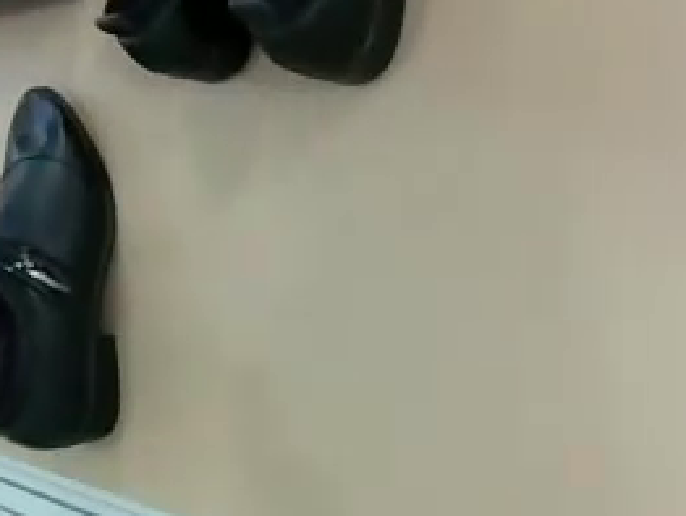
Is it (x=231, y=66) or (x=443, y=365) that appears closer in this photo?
(x=443, y=365)

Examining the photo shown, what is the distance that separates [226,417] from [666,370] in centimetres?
28.1

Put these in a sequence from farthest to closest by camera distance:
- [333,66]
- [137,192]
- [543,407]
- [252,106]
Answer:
[137,192]
[252,106]
[333,66]
[543,407]

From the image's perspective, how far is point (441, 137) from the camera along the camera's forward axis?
21.11 inches

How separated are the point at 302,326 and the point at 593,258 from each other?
0.185 metres

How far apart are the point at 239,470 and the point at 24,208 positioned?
23.3 centimetres

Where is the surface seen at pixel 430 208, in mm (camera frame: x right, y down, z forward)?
(50, -28, 535)

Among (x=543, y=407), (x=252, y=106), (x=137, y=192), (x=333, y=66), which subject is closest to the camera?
(x=543, y=407)

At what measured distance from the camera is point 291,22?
49.7cm

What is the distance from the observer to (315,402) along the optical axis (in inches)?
22.21

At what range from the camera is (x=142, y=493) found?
0.634 m

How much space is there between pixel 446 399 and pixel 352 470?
0.241 feet

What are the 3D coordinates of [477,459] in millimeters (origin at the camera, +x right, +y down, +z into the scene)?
(74, 107, 503)

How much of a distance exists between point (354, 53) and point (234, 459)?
0.262m

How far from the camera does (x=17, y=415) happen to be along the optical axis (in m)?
0.606

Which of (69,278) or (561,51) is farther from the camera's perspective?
(69,278)

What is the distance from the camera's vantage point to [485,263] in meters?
0.514

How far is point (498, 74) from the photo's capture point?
0.519 m

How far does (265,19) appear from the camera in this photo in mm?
503

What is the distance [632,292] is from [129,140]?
0.378 m

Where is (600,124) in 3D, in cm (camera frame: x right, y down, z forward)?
(13.5, -7.0, 48.4)

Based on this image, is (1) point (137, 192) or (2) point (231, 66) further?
(1) point (137, 192)

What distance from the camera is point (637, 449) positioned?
1.492 ft
